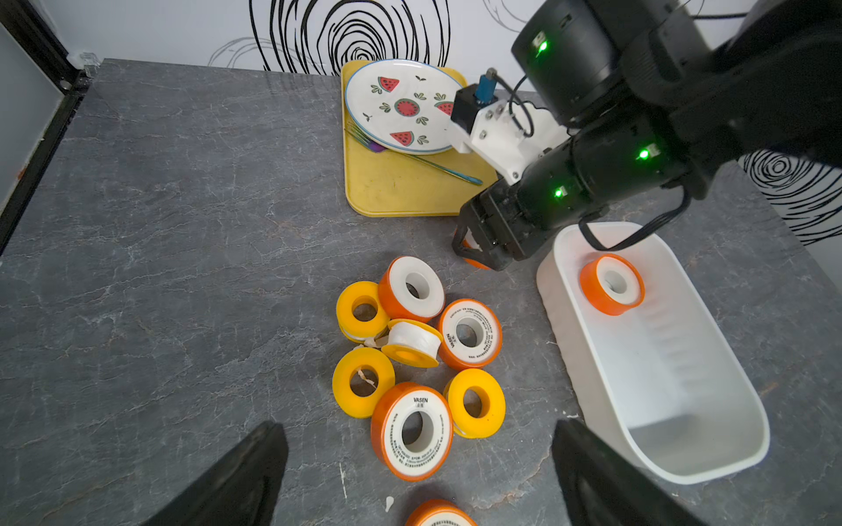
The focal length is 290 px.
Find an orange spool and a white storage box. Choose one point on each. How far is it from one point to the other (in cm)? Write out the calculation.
Orange spool: at (413, 461), depth ≈ 24.9 cm
White storage box: at (668, 397), depth ≈ 34.0 cm
Offset across the image ≈ 29.4 cm
Depth offset = 34.0 − 24.9 = 9.1 cm
Distance = √(offset across the image² + depth offset²) = √(29.4² + 9.1²) = 30.8 cm
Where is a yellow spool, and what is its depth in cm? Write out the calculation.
Location: (472, 428)
Edge pixels: (450, 411), (504, 395)
Size in the image = √((504 − 450)² + (411 − 395)²) = 56 px
Actual size ≈ 5.6 cm
Distance = focal length × actual size / size in the image = 290 × 5.6 / 56 = 29.0 cm
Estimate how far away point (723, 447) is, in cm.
28.5
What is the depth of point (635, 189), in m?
0.189
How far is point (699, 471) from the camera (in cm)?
25.2
